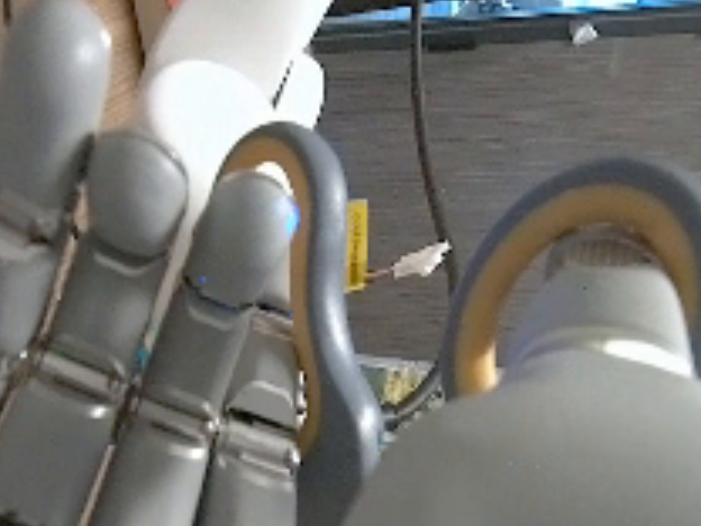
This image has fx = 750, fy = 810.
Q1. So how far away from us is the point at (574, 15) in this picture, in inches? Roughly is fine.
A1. 78 inches

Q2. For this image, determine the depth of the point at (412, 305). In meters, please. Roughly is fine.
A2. 2.27 meters

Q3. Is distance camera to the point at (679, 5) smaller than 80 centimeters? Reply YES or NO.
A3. NO

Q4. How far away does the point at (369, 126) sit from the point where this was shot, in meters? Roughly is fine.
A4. 2.16 meters

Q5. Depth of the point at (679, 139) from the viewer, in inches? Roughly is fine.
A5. 79 inches

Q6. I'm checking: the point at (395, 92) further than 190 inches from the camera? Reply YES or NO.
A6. NO

